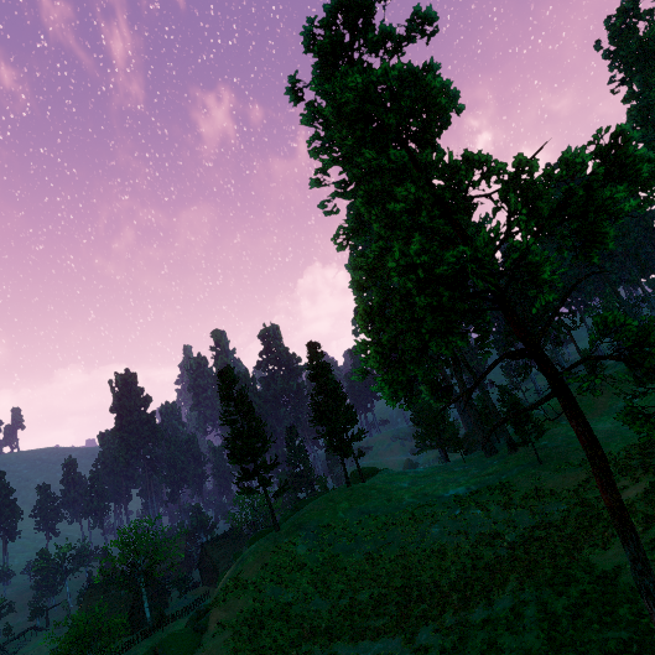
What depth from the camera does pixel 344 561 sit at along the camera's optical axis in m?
31.7

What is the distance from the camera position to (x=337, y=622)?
83.9ft

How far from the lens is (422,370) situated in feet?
31.3

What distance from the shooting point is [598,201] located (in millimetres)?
8230

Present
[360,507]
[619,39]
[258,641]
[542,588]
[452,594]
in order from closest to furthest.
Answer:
[542,588], [452,594], [258,641], [360,507], [619,39]

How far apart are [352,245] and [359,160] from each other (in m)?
41.6

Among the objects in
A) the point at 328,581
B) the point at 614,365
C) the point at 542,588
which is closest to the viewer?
the point at 542,588

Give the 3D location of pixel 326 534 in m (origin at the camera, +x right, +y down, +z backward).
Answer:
(-0.15, 17.92, -34.41)

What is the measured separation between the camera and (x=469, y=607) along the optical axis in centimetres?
2005

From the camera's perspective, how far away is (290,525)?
3727cm

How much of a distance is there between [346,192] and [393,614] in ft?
80.5

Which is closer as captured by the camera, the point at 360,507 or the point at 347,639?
the point at 347,639

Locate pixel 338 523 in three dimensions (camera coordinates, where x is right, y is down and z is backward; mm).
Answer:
(949, 17462, -35462)

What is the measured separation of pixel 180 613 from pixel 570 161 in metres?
82.6

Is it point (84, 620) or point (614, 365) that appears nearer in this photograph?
point (84, 620)

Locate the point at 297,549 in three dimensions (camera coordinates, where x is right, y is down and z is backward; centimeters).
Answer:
(-257, 1879, -3363)

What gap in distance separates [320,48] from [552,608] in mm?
23229

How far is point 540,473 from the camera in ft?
109

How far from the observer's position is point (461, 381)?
46.3 metres

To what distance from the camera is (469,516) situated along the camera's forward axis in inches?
1224

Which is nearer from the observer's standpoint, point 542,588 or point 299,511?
point 542,588

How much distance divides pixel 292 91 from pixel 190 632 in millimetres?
35162

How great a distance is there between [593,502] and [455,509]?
10480 millimetres
